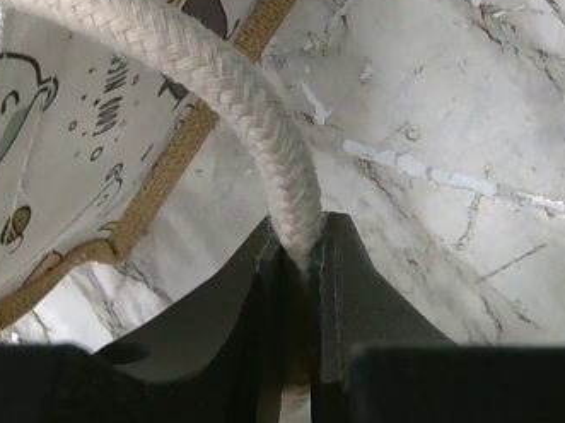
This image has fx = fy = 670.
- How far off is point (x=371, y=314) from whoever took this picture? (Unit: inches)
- 3.6 in
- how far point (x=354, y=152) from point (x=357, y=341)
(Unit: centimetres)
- 19.6 cm
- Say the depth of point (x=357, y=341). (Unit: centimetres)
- 8.1 cm
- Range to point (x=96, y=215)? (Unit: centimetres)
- 26.9 cm
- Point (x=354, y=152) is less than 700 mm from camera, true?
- Yes
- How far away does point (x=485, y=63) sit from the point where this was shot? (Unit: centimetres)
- 24.0 cm
